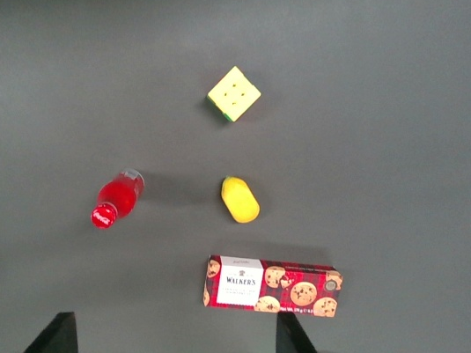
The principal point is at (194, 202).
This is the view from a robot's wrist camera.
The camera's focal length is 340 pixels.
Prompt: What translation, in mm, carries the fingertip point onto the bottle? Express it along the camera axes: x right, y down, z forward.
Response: (-93, -57, 295)

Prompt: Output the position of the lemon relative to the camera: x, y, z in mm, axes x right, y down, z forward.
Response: (73, -1, 548)

